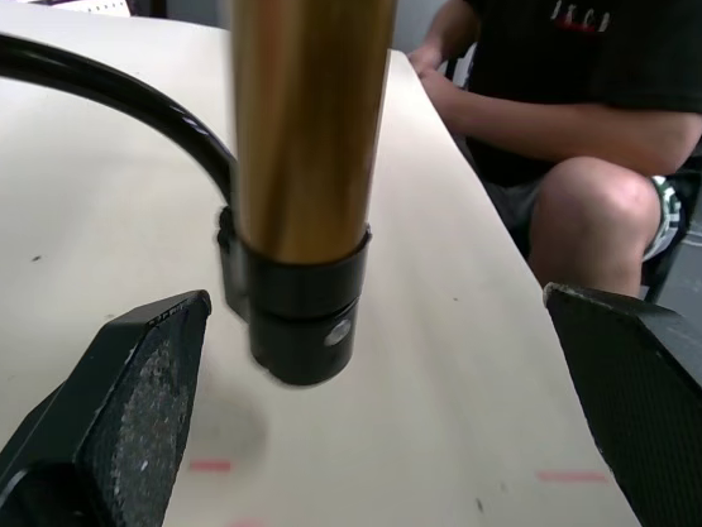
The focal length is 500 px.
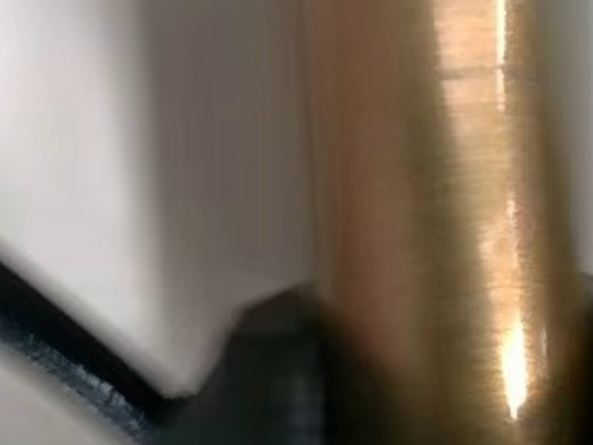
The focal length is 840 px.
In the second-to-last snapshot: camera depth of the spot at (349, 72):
74 mm.
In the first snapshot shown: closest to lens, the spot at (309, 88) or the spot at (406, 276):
The spot at (309, 88).
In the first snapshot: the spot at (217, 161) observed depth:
106 mm.
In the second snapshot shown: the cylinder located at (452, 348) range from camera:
72 mm.
